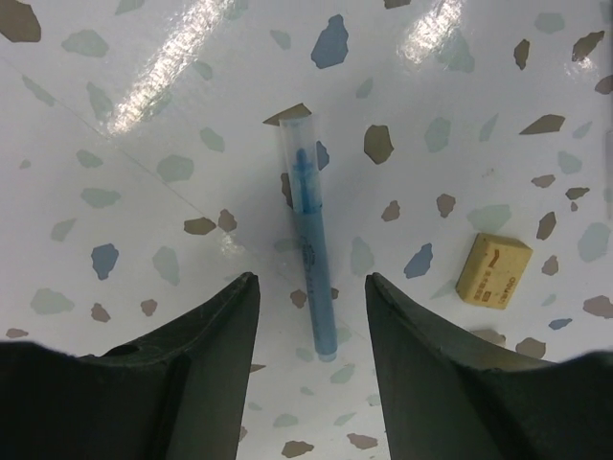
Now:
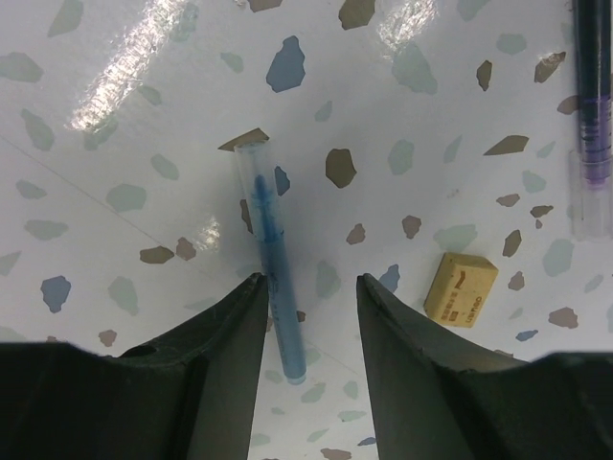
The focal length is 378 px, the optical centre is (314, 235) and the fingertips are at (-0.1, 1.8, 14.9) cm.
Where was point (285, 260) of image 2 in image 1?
[322, 233]
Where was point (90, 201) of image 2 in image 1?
[142, 171]
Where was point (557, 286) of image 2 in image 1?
[593, 272]
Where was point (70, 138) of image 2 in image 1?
[128, 110]
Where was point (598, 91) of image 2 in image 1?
out of view
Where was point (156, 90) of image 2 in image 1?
[209, 65]
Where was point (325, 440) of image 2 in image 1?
[352, 424]
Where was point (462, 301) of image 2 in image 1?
[495, 281]
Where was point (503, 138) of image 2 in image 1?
[539, 117]
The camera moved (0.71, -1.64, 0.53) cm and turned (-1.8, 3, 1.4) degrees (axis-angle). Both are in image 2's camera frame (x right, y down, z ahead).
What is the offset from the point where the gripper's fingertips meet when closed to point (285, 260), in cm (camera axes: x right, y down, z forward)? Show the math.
Match in image 1: (322, 233)
Lens distortion: small
Corrected for the turn = (322, 233) rotated by (1.8, -3, -1.4) degrees = (302, 221)
Shift in y = 221 - 260 = -39 px
Pixels from centre = 221 - 235 = -14 px
Depth = (focal length · move down - pixels from centre · move ahead) / shift = (378 · (-1.64) - (-14) · 0.53) / (-39) = (-619.92 - (-7.42)) / (-39) = -612.5 / (-39) = 15.7 cm
Right of the camera = (x - centre x) · depth / focal length = (285 - 314) · 15.7 / 378 = -1.2 cm
Down from the camera = (y - centre y) · depth / focal length = (260 - 235) · 15.7 / 378 = 1.0 cm
Offset = (right, down, depth) - fingertips = (-1.2, 1.0, 15.7) - (-0.1, 1.8, 14.9) = (-1.1, -0.8, 0.8) cm
Between the fingers? maybe
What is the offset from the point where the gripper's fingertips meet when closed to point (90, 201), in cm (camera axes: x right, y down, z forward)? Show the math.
Match in image 1: (142, 171)
Lens distortion: small
Corrected for the turn = (142, 171) rotated by (1.8, -3, -1.4) degrees = (115, 161)
Shift in y = 161 - 201 = -40 px
Pixels from centre = 161 - 235 = -74 px
Depth = (focal length · move down - pixels from centre · move ahead) / shift = (378 · (-1.64) - (-74) · 0.53) / (-40) = (-619.92 - (-39.22)) / (-40) = -580.7 / (-40) = 14.5 cm
Right of the camera = (x - centre x) · depth / focal length = (90 - 314) · 14.5 / 378 = -8.6 cm
Down from the camera = (y - centre y) · depth / focal length = (201 - 235) · 14.5 / 378 = -1.3 cm
Offset = (right, down, depth) - fingertips = (-8.6, -1.3, 14.5) - (-0.1, 1.8, 14.9) = (-8.5, -3.1, -0.4) cm
Between the fingers? no
